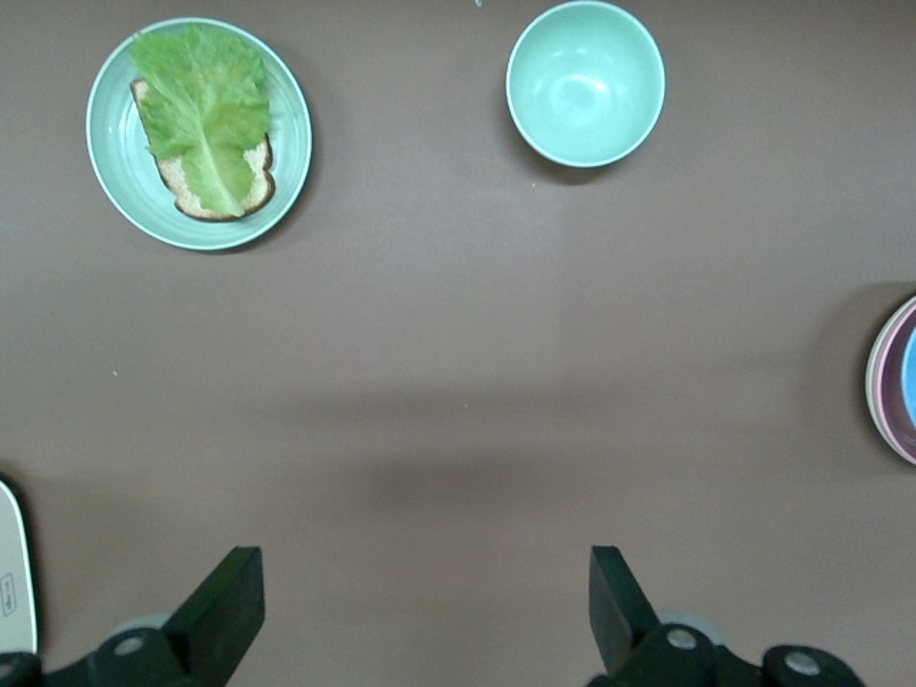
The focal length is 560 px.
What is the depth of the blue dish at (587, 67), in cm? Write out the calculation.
Actual span ≈ 13.3 cm
Opposite edges: (507, 83), (664, 83)
Apparent span = 664 - 507 = 157 px
Distance from the camera = focal length × actual span / apparent span = 560 × 13.3 / 157 = 47.4 cm
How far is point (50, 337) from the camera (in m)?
0.534
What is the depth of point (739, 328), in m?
0.540
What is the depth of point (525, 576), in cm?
57.1
